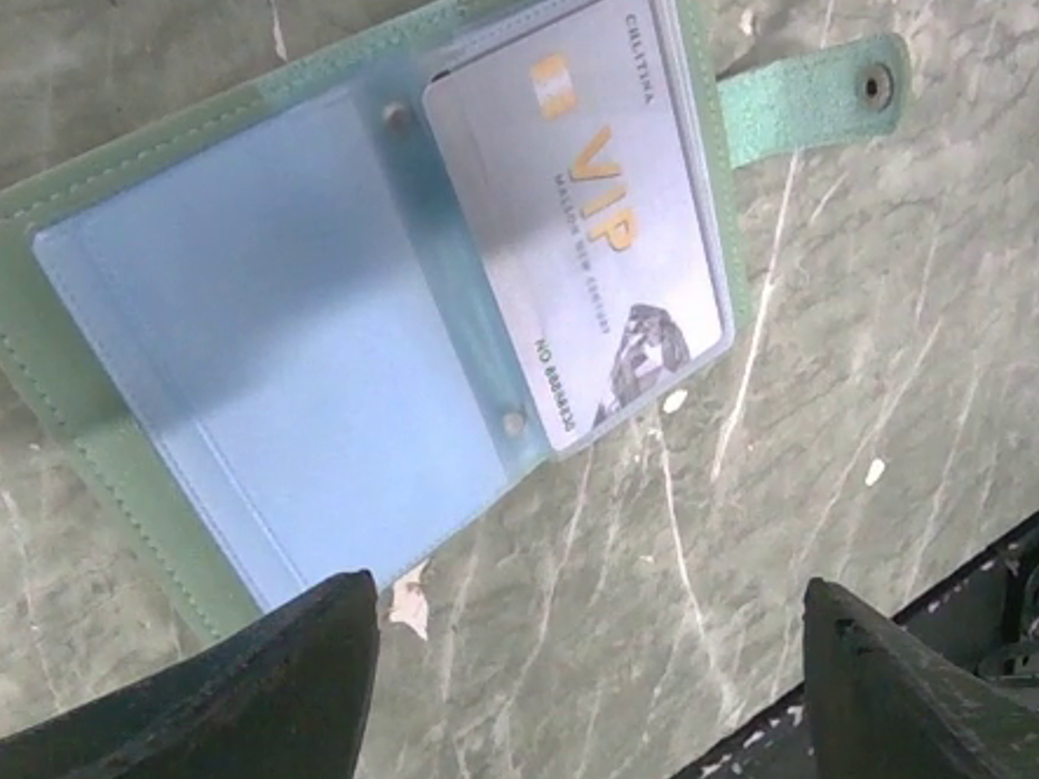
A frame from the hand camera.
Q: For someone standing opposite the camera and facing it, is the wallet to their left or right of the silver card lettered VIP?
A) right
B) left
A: A
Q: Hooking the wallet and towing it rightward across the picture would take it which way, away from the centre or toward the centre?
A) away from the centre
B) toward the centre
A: B
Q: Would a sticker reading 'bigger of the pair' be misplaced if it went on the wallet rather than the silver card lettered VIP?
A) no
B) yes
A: A
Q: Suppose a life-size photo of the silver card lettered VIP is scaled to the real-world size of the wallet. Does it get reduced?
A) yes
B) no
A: B
